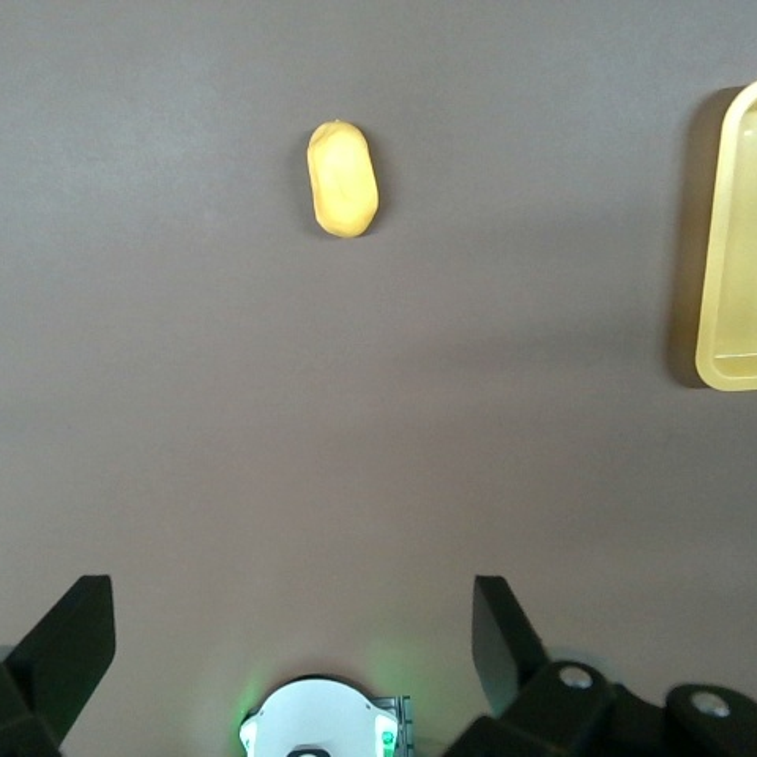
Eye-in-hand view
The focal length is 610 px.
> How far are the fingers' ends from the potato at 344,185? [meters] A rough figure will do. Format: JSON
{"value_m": 0.39}
